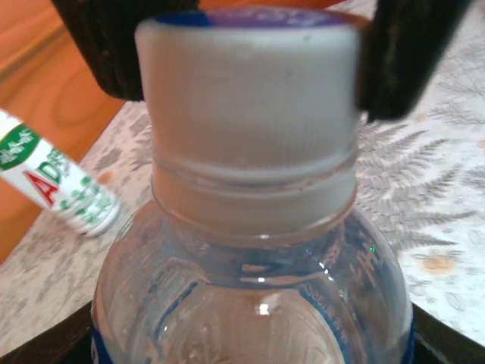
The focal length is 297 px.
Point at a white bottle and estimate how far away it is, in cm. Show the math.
Location: (57, 190)
Endpoints: (32, 199), (65, 155)
Span in the image = √((65 - 32)² + (199 - 155)²) = 55 px
Physical span ≈ 5.8 cm
Distance = focal length · physical span / span in the image = 297 · 5.8 / 55 = 31.3 cm
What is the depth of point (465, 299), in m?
0.167
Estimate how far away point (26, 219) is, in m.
0.526
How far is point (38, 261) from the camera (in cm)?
40.6
